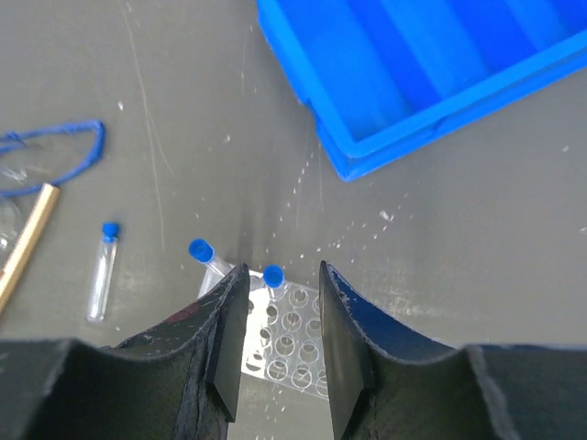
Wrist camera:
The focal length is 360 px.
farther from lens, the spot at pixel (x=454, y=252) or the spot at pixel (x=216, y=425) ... the spot at pixel (x=454, y=252)
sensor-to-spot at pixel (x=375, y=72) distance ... 333 millimeters
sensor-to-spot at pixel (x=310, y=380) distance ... 301 millimeters
